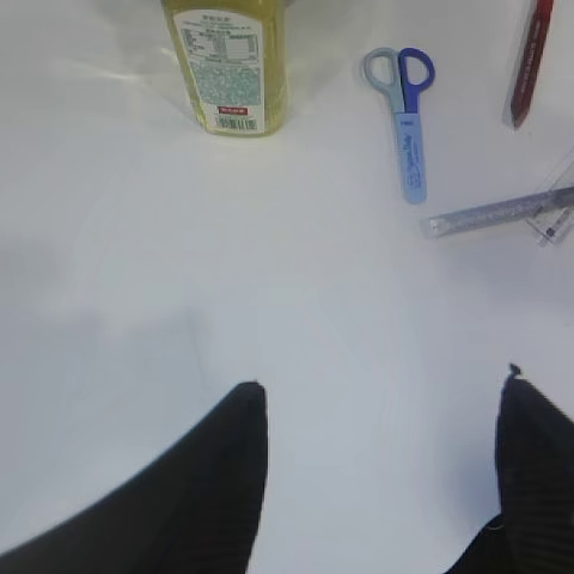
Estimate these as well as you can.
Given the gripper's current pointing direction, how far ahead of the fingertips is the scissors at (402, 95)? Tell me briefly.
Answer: The remaining forward travel before the fingers are even with the scissors at (402, 95) is 34.6cm.
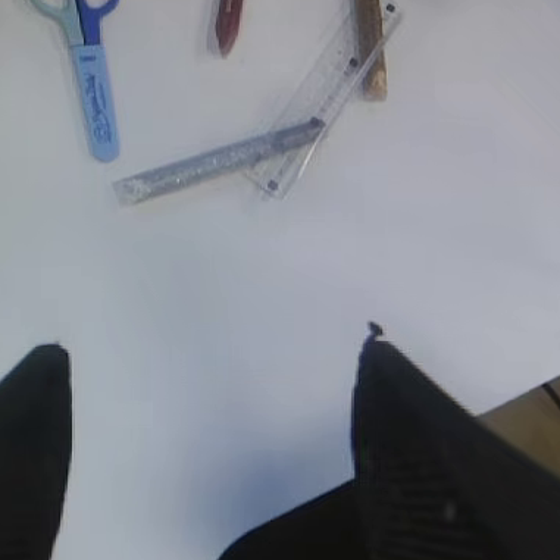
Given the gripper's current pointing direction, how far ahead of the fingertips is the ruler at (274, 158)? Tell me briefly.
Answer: The remaining forward travel before the fingers are even with the ruler at (274, 158) is 30.7cm.
